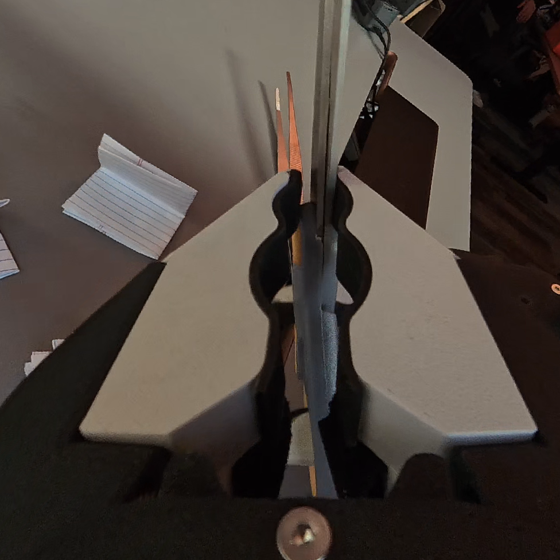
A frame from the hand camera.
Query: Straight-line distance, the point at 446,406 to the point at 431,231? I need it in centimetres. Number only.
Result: 44.2
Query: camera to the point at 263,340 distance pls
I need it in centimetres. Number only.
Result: 8.0
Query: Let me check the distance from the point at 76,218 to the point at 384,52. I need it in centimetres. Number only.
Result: 56.3
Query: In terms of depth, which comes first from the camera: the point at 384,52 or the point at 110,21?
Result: point at 110,21
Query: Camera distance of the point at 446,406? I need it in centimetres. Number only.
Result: 6.9
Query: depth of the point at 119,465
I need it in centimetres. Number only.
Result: 6.7
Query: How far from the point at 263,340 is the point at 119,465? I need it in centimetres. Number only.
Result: 2.7
